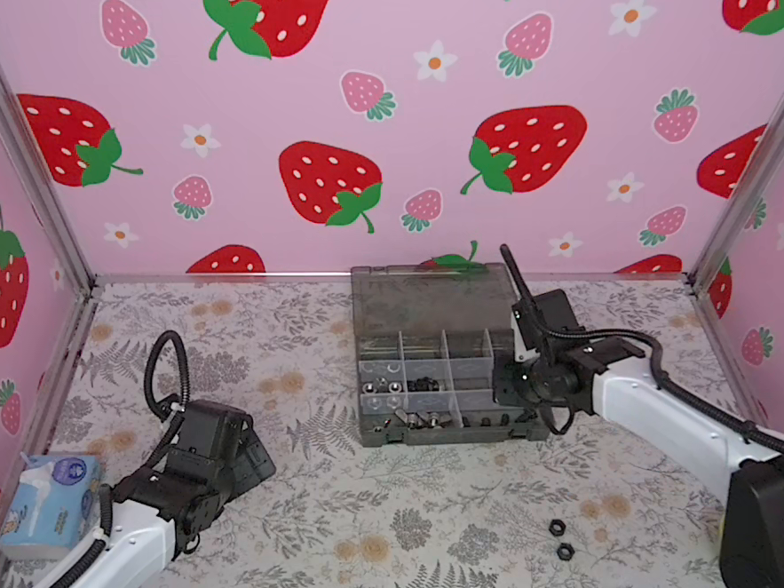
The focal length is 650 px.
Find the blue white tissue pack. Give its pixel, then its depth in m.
(46, 511), 0.867 m
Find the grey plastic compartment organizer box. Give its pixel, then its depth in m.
(401, 317), 1.170 m
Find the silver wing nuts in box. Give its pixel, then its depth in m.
(415, 422), 1.020 m
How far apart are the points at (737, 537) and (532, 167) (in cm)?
73.9
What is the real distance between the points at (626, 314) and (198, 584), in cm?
85.6
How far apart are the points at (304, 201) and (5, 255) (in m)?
0.488
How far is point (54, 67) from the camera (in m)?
0.945
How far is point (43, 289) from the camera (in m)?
1.147
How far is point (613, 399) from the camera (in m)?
0.639
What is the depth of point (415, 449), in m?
1.005
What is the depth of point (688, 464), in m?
0.558
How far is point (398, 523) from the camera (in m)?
0.929
